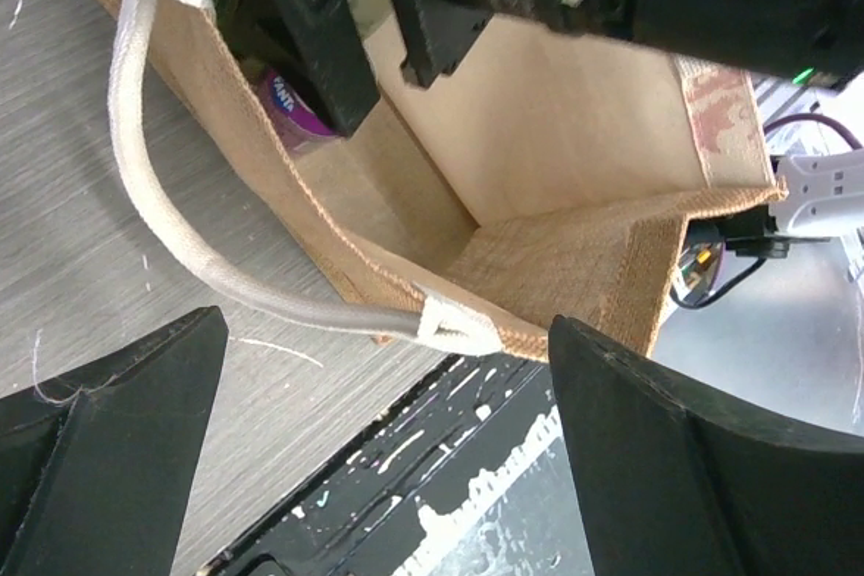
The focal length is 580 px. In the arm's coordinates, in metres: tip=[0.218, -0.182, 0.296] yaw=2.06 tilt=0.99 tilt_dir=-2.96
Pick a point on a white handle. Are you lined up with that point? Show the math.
White handle: at (144, 196)
Spot straight below the gripper: (266, 302)
Gap right in the picture ≈ -0.054 m
Gap up in the picture ≈ 0.051 m
Picture right, in the arm's axes = (cos(yaw), sin(yaw)) = (cos(2.06), sin(2.06)) = (-0.470, 0.883)
Picture up, in the arm's axes = (-sin(yaw), cos(yaw)) = (-0.883, -0.470)
Move = gap right × picture right + gap up × picture up = -0.054 × (-0.470, 0.883) + 0.051 × (-0.883, -0.470) = (-0.020, -0.072) m
Target = tip + move = (0.218, -0.182) + (-0.020, -0.072) = (0.198, -0.254) m
Distance to move = √((-0.020)² + (-0.072)²) = 0.075 m
Lined up (within 0.02 m)? 0.075 ≥ 0.02, so no
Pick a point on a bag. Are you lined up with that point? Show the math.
Bag: at (569, 122)
Spot straight below the gripper: (266, 302)
Gap right in the picture ≈ 0.190 m
Gap up in the picture ≈ 0.112 m
Picture right, in the arm's axes = (cos(yaw), sin(yaw)) = (cos(2.06), sin(2.06)) = (-0.470, 0.883)
Picture up, in the arm's axes = (-sin(yaw), cos(yaw)) = (-0.883, -0.470)
Move = gap right × picture right + gap up × picture up = 0.190 × (-0.470, 0.883) + 0.112 × (-0.883, -0.470) = (-0.188, 0.115) m
Target = tip + move = (0.218, -0.182) + (-0.188, 0.115) = (0.030, -0.067) m
Distance to move = √((-0.188)² + 0.115²) = 0.220 m
Lined up (within 0.02 m)? 0.220 ≥ 0.02, so no
